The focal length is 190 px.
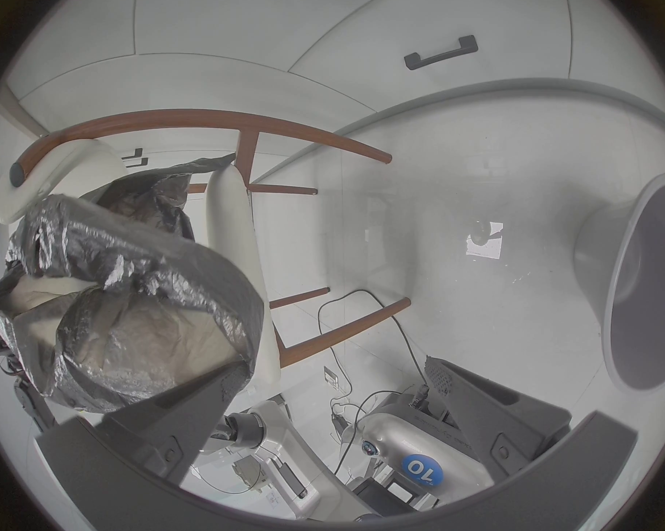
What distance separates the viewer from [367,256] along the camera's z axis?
0.60 metres

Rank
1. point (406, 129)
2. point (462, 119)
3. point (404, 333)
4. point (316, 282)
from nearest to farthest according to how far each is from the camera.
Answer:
point (462, 119) < point (406, 129) < point (404, 333) < point (316, 282)

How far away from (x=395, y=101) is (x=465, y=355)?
0.61m

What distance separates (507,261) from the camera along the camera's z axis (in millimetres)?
301

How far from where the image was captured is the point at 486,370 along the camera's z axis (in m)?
0.35

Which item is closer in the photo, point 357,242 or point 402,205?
point 402,205

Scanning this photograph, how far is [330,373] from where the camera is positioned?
36.45 inches

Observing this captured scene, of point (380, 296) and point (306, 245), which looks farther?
point (306, 245)

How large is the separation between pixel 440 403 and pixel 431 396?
3.6 cm

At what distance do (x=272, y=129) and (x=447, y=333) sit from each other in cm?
59.1

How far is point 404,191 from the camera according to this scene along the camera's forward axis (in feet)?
1.51

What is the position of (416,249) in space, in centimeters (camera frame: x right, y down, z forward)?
(22.0, -4.3, 46.7)

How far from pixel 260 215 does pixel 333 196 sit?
0.80 metres

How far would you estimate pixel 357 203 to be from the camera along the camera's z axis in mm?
595

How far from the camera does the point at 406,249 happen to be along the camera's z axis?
0.49m

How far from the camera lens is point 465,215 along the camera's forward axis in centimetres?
35.7

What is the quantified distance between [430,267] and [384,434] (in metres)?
0.42

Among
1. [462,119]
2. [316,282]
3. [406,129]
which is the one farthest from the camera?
[316,282]

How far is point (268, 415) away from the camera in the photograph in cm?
36.9

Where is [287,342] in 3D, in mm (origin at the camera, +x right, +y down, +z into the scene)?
(-333, 564, 1312)

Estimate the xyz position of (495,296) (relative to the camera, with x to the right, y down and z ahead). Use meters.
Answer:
(0.357, 0.066, 0.330)

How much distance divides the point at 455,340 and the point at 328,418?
1.13 meters

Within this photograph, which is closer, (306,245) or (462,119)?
(462,119)
